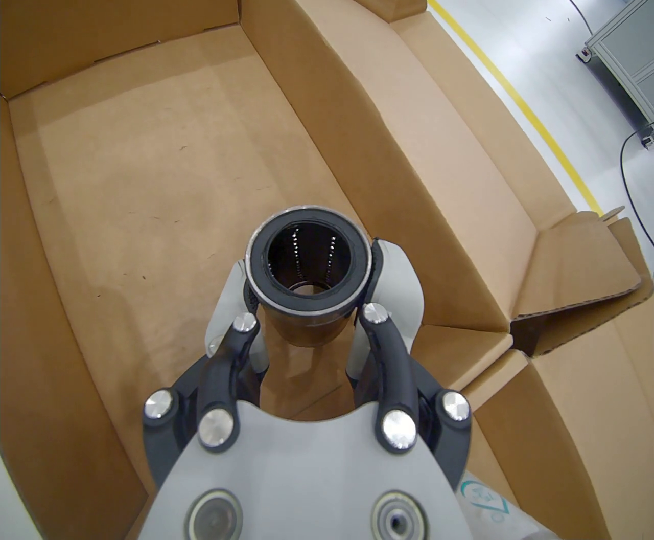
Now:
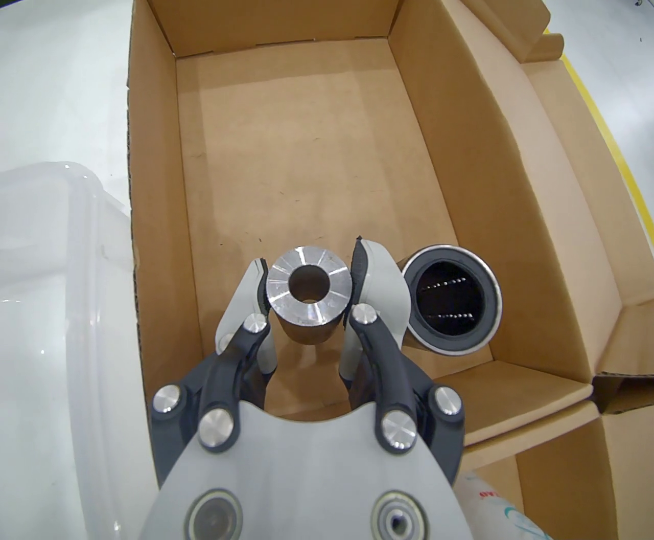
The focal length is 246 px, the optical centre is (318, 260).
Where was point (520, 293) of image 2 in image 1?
[423, 256]
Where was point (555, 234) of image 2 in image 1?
[435, 189]
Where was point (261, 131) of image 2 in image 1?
[117, 154]
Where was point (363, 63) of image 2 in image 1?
[219, 55]
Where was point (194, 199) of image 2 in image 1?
[55, 253]
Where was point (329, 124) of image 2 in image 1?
[194, 128]
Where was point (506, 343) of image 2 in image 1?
[428, 307]
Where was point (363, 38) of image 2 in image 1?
[214, 29]
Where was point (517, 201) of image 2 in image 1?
[392, 165]
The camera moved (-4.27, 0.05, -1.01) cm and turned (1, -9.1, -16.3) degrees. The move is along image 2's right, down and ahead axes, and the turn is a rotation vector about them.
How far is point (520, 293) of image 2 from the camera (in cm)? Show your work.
In image 1: (423, 256)
Lens distortion: too large to triangulate
Depth ≈ 14.4 cm
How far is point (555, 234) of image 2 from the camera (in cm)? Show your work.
In image 1: (435, 189)
Lens distortion: too large to triangulate
Depth ≈ 12.7 cm
